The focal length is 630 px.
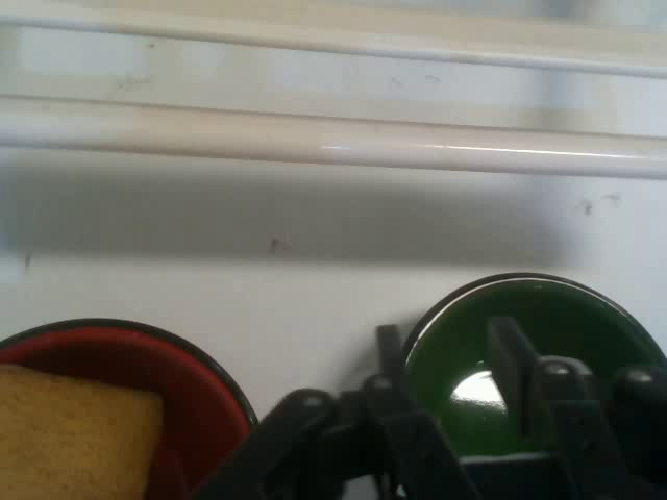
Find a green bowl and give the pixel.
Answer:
[589, 334]

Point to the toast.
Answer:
[73,439]

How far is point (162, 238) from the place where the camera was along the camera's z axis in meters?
0.34

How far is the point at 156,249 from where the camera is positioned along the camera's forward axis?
1.109 feet
